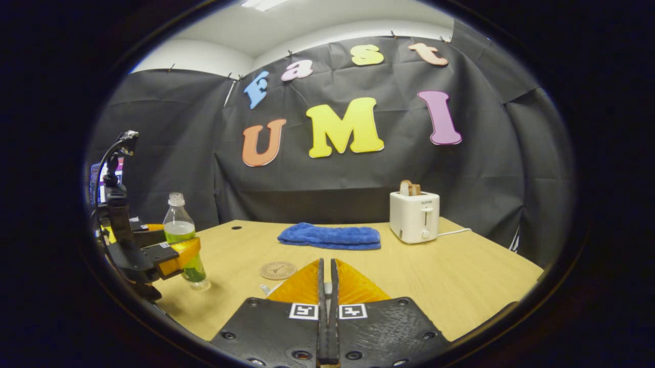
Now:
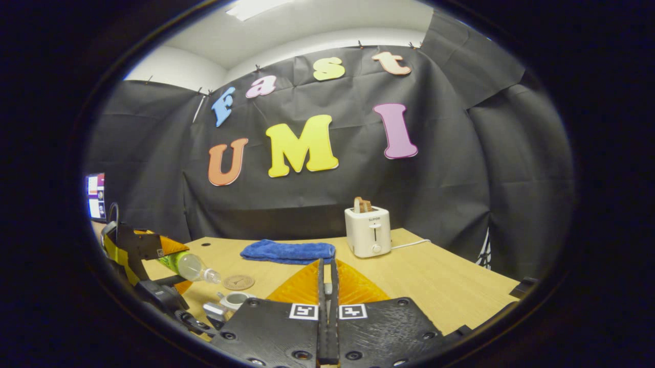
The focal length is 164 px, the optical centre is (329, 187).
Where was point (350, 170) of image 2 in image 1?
[396, 153]
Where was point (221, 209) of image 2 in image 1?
[255, 190]
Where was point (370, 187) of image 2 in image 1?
[416, 171]
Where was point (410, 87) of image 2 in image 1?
[450, 77]
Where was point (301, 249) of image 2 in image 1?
[345, 233]
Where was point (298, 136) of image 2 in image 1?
[341, 117]
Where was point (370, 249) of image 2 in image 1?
[419, 234]
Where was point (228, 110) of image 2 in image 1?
[263, 93]
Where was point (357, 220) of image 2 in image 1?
[408, 202]
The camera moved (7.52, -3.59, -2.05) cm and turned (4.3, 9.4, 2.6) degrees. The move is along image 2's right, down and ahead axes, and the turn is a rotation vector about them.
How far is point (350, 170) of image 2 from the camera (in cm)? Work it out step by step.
Match in image 1: (396, 153)
Lens distortion: too large to triangulate
Depth by eye ≈ 69.9 cm
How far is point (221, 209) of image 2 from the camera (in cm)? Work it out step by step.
Match in image 1: (255, 190)
Lens distortion: too large to triangulate
Depth by eye ≈ 77.4 cm
